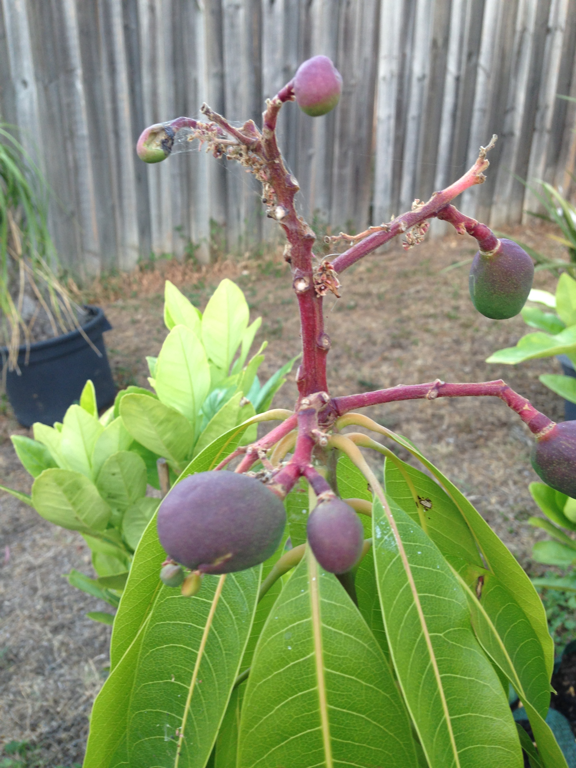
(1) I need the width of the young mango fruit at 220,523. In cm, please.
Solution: 4
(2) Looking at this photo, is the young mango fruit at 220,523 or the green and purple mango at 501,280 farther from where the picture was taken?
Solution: green and purple mango
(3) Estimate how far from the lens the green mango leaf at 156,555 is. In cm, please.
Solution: 37
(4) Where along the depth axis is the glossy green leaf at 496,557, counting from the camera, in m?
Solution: 0.38
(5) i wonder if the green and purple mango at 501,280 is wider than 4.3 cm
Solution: no
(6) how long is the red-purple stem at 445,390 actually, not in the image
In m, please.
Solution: 0.09
